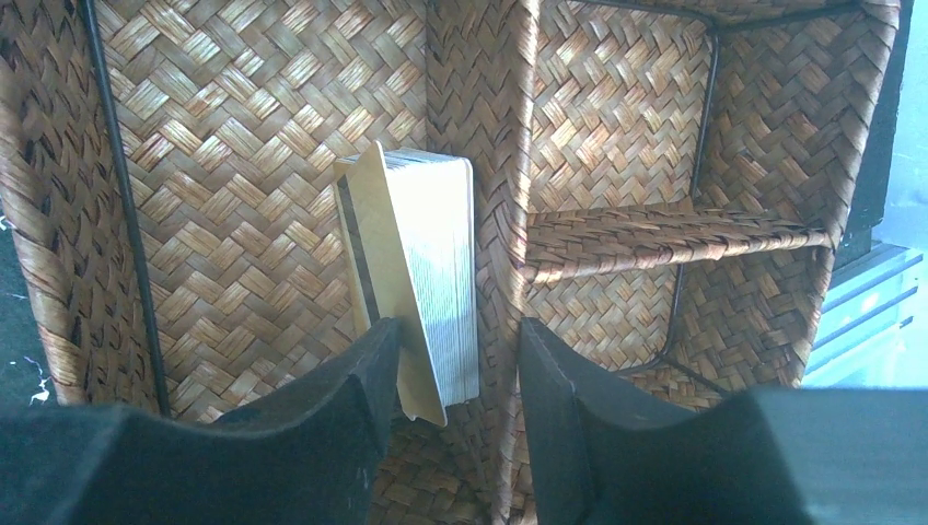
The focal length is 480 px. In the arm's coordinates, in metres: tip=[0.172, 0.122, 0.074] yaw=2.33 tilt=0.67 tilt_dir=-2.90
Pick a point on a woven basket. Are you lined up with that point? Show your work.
Woven basket: at (646, 175)
Spot straight below the gripper: (434, 317)
Gap right in the picture: about 0.132 m
Gap up in the picture: about 0.035 m
Picture right, in the arm's axes = (cos(yaw), sin(yaw)) = (cos(2.33), sin(2.33)) = (-0.688, 0.725)
Picture up, in the arm's axes = (-sin(yaw), cos(yaw)) = (-0.725, -0.688)
Move = gap right * picture right + gap up * picture up = 0.132 * (-0.688, 0.725) + 0.035 * (-0.725, -0.688) = (-0.116, 0.072) m
New position = tip + move = (0.172, 0.122) + (-0.116, 0.072) = (0.056, 0.194) m
Distance to move = sqrt((-0.116)^2 + 0.072^2) = 0.137 m
Lined up (within 0.02 m)? 0.137 >= 0.02, so no
